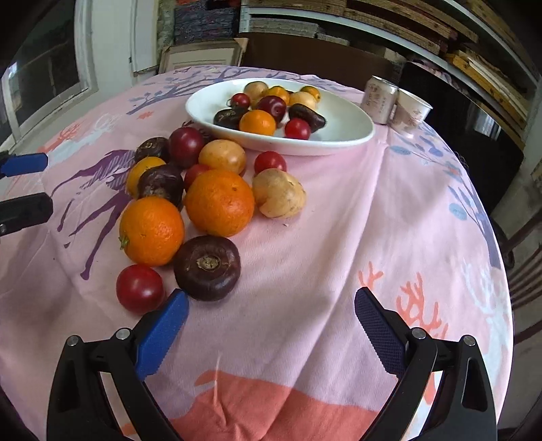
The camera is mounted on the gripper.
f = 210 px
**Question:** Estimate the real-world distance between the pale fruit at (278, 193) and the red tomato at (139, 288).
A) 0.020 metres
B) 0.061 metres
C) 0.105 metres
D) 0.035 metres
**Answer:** C

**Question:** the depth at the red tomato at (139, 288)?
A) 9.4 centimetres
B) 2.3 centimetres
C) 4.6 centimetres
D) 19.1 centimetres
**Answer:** A

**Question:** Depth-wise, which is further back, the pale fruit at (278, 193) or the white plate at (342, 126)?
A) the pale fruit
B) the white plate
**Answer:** B

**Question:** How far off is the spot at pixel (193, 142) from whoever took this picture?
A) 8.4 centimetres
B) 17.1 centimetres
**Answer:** B

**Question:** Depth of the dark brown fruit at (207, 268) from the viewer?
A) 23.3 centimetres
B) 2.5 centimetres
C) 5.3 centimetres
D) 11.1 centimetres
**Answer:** D

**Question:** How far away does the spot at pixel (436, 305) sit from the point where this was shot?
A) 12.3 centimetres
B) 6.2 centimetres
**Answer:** A

